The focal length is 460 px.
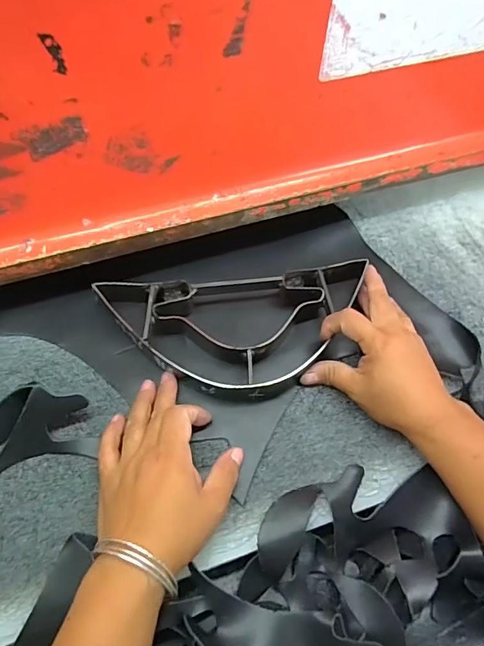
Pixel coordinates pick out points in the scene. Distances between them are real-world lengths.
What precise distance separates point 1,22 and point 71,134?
0.267 feet

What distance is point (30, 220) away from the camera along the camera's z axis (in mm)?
400

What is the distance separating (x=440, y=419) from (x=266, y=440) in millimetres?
144

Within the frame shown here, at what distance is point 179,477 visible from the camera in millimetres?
337

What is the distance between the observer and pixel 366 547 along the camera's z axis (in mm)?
378

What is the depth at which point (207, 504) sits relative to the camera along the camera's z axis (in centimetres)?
33.8

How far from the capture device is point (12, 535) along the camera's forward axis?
1.183 feet

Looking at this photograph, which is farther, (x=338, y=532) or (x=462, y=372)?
(x=462, y=372)

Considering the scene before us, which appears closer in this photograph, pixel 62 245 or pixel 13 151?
pixel 13 151

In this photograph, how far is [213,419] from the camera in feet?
1.36

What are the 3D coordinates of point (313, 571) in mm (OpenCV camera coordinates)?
(58, 203, 375)

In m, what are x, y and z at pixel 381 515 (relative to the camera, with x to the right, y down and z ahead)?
(0.119, 0.164, 0.390)

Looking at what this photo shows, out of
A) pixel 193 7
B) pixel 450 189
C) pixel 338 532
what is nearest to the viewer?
pixel 193 7

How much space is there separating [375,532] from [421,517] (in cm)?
4.0

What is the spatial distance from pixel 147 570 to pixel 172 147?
1.041 ft

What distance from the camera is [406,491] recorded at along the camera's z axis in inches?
15.48

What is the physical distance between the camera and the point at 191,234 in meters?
0.44

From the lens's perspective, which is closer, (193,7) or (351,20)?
(193,7)

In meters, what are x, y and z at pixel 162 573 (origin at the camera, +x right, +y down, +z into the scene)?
(-0.052, 0.165, 0.305)

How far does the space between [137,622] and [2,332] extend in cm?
28.4

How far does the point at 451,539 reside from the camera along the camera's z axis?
0.37 m

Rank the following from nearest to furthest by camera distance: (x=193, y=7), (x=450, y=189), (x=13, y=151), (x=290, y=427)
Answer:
(x=193, y=7)
(x=13, y=151)
(x=290, y=427)
(x=450, y=189)

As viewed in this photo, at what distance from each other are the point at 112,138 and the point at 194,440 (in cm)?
25.4
